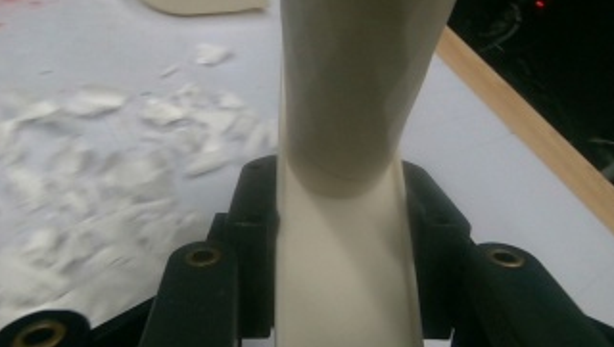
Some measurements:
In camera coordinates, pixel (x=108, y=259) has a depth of 18.1 cm.
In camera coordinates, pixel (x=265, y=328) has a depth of 7.9 cm.
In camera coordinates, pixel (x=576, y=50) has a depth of 150.2 cm.
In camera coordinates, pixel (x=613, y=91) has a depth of 140.9 cm.
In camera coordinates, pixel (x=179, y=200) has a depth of 21.2 cm.
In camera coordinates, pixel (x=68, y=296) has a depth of 16.6 cm.
